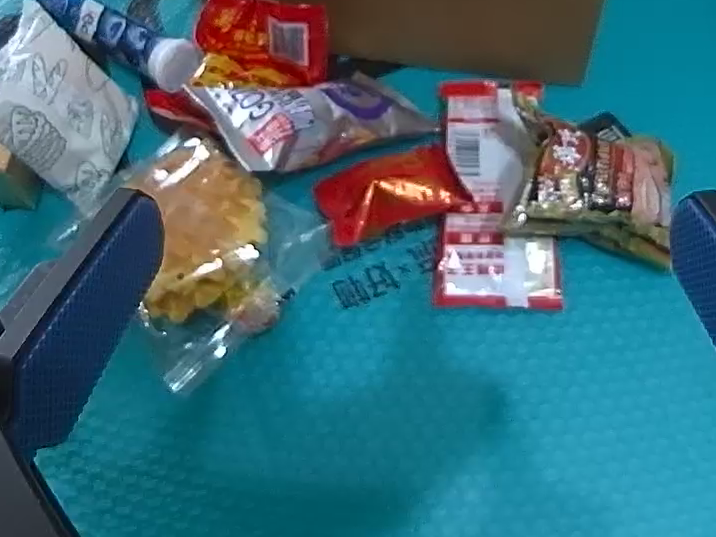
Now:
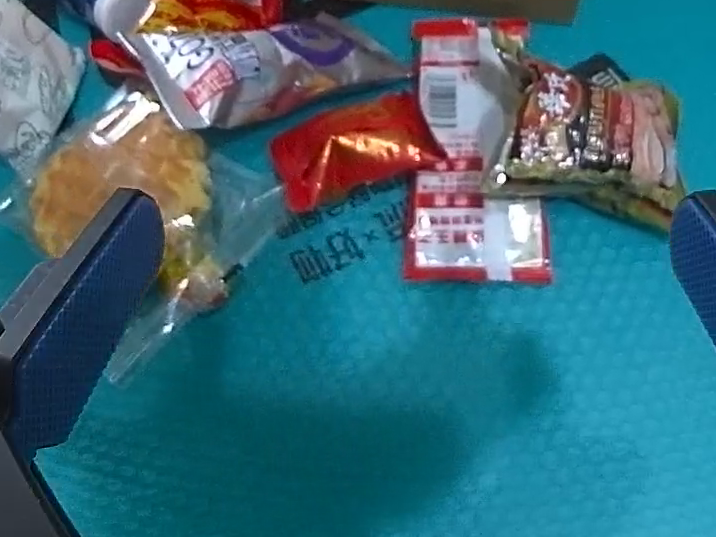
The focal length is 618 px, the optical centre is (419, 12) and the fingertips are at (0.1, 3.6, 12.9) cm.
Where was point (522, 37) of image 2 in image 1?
[537, 97]
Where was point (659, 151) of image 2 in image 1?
[655, 196]
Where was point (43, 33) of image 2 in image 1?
[103, 81]
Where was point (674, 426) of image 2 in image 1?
[672, 428]
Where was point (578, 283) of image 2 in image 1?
[584, 309]
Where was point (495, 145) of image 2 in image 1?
[515, 190]
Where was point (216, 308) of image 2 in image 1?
[268, 329]
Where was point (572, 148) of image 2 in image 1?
[582, 192]
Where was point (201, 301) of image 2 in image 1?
[255, 322]
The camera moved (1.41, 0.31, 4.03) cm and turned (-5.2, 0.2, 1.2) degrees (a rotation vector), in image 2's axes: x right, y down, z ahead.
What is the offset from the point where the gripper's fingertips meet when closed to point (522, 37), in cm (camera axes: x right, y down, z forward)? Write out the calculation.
Match in image 1: (537, 97)
Lens distortion: too large to triangulate
Depth by eye ~ 31.0 cm
Right of the camera = (x - centre x) * depth / focal length = (522 - 419) * 31.0 / 618 = 5.2 cm
Down from the camera = (y - centre y) * depth / focal length = (37 - 12) * 31.0 / 618 = 1.3 cm
From the fingertips = (right, down, depth) - fingertips = (5.2, 1.3, 31.0) - (0.1, 3.6, 12.9) = (5.1, -2.3, 18.1) cm
Between the fingers? no
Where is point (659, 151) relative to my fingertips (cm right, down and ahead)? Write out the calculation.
Match in image 1: (655, 196)
Lens distortion: too large to triangulate
Depth by eye ~ 22.9 cm
Right of the camera ~ 9.6 cm
Down from the camera ~ 5.6 cm
From the fingertips = (right, down, depth) - fingertips = (9.6, 5.6, 22.9) - (0.1, 3.6, 12.9) = (9.5, 2.0, 10.0) cm
Between the fingers? no
